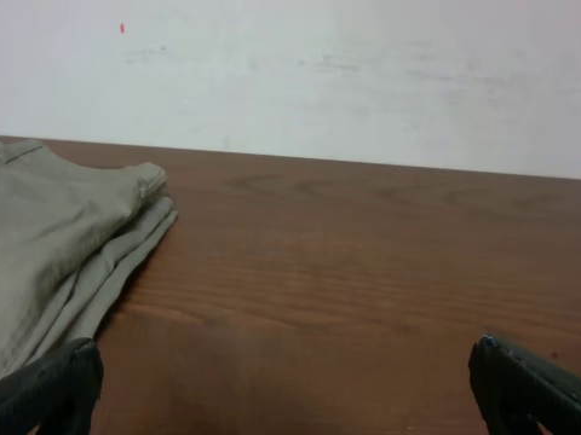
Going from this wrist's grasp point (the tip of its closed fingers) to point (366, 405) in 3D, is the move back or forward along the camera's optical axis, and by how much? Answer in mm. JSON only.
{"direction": "forward", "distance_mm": 171}

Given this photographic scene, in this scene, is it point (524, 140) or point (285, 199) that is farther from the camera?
point (524, 140)

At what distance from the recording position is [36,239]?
0.287 meters

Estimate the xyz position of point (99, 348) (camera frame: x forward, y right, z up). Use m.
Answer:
(0.284, -0.139, -0.096)

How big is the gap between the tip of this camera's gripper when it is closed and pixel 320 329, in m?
0.233

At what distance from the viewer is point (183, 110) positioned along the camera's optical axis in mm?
575

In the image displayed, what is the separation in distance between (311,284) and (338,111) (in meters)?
0.305

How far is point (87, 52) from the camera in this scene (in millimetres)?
537

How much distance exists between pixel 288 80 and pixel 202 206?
0.729ft

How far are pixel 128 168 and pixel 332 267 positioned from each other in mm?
243

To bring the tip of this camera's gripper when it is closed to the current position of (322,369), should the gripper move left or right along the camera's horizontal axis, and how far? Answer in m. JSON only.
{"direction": "right", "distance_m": 0.025}

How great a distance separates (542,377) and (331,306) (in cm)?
27.6

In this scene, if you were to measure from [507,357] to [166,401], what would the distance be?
23.2 cm

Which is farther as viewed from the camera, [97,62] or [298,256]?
[97,62]

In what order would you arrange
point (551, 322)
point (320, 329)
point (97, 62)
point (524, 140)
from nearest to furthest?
point (320, 329)
point (551, 322)
point (97, 62)
point (524, 140)

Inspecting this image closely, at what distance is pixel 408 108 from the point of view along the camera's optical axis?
1.880ft

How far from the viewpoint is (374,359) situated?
300 millimetres

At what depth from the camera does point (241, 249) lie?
401 mm

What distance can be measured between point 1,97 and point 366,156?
0.550 metres

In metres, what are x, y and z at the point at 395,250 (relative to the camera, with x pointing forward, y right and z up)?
(0.424, 0.113, -0.036)

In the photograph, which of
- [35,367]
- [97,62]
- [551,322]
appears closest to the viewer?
[35,367]

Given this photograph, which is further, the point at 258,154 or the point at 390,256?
the point at 258,154

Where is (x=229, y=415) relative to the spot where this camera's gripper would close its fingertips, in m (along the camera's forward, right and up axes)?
(0.156, -0.038, -0.093)

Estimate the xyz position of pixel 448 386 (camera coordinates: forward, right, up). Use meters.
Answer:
(0.285, 0.115, -0.123)

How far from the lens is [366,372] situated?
0.947ft

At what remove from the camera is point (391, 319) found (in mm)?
337

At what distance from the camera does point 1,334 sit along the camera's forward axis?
225 millimetres
